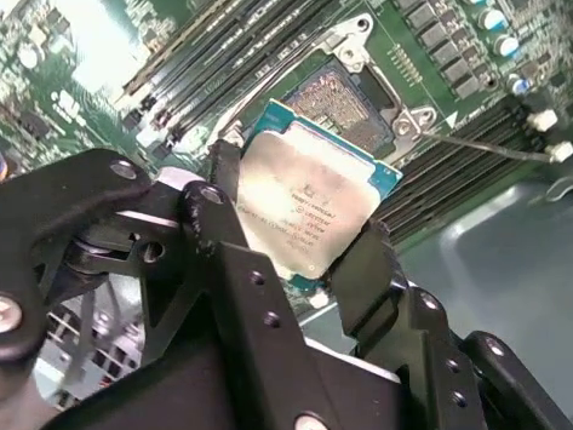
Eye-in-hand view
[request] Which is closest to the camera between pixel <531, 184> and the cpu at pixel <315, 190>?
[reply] cpu at pixel <315, 190>
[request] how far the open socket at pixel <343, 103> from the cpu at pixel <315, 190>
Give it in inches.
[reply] 4
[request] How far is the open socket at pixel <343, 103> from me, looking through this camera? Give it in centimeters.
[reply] 24
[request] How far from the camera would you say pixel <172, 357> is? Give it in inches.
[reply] 3
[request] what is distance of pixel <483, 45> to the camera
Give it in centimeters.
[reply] 23
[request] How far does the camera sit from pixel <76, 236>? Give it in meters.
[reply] 0.10
